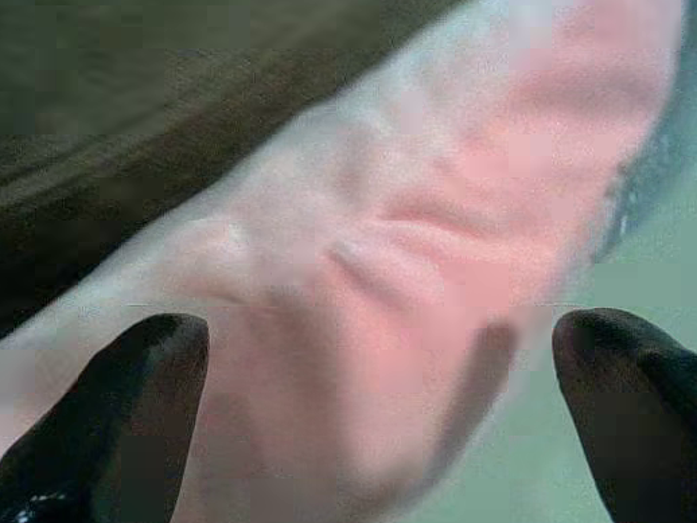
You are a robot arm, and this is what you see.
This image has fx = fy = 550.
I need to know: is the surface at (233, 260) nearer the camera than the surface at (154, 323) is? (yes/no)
No.
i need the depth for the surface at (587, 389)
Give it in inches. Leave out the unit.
3.7
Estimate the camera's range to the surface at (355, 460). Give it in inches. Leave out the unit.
5.0
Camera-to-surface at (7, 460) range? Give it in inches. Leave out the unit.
2.4
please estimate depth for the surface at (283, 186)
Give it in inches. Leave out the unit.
5.7
